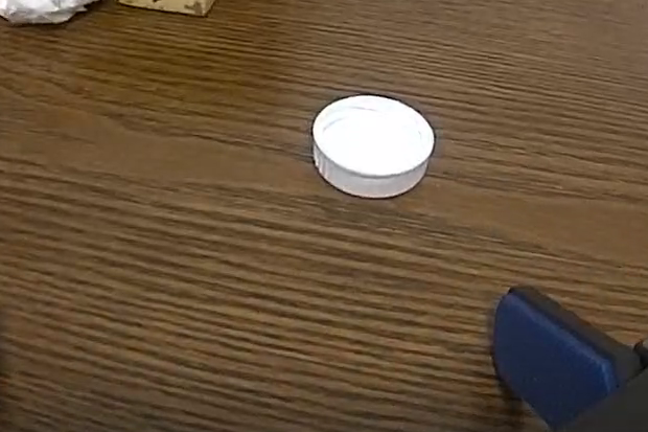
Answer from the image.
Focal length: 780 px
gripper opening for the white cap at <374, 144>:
31 millimetres
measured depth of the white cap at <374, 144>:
193 millimetres
